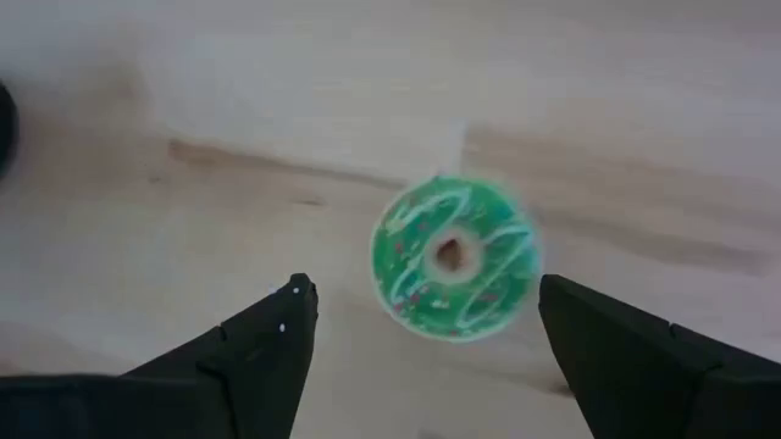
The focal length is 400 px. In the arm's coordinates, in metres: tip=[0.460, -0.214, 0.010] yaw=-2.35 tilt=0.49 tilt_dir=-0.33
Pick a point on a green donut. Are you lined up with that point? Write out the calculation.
Green donut: pixel (457, 268)
Spot straight below the gripper: (431, 288)
Offset right in the picture ≈ 0.007 m
Offset up in the picture ≈ 0.006 m
Picture right, in the arm's axes = (cos(yaw), sin(yaw)) = (cos(-2.35), sin(-2.35)) = (-0.703, -0.711)
Picture up, in the arm's axes = (-sin(yaw), cos(yaw)) = (0.711, -0.703)
Move = offset right * picture right + offset up * picture up = 0.007 * (-0.703, -0.711) + 0.006 * (0.711, -0.703) = (-0.001, -0.009) m
Target = tip + move = (0.460, -0.214) + (-0.001, -0.009) = (0.459, -0.223) m
Distance to move = sqrt((-0.001)^2 + (-0.009)^2) = 0.009 m
Lined up (within 0.02 m)? 0.009 < 0.02, so yes
